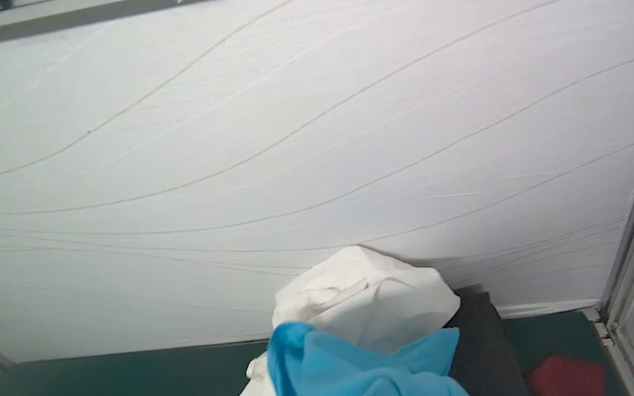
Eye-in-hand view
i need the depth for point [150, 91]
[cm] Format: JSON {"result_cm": 46.5}
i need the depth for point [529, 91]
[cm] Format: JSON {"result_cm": 41.4}
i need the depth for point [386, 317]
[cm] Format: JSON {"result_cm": 54.6}
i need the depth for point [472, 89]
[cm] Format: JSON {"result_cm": 41.9}
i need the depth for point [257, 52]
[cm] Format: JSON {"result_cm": 42.5}
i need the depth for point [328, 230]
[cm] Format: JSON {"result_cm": 56.7}
